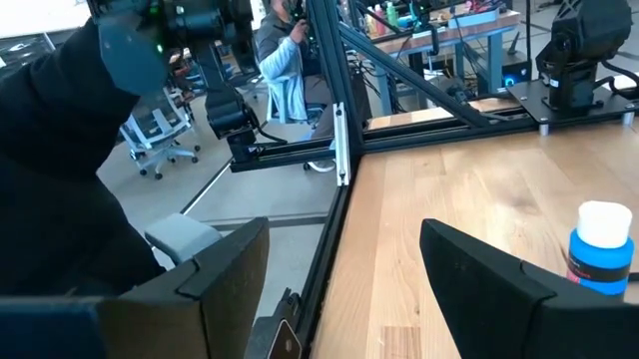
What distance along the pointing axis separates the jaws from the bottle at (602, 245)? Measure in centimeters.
Approximately 9.2 cm
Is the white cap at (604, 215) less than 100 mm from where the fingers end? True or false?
False
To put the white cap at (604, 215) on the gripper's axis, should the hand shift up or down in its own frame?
Down
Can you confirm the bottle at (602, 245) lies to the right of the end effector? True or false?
True
